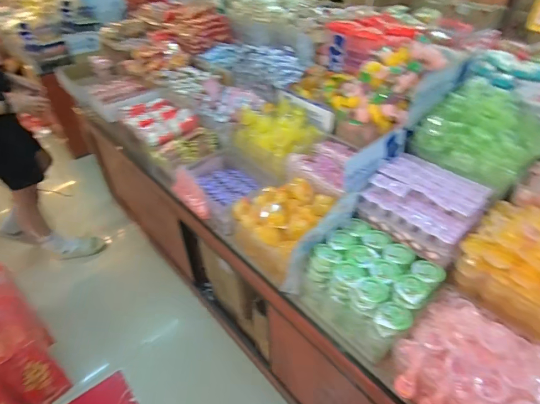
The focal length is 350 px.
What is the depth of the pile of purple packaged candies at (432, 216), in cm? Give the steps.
Opposite edges: (376, 170), (469, 230)
Actual span ≈ 30.1 cm
Apparent span = √((469 - 376)² + (230 - 170)²) = 111 px
Distance from the camera = focal length · actual span / apparent span = 350 · 30.1 / 111 = 94.9 cm
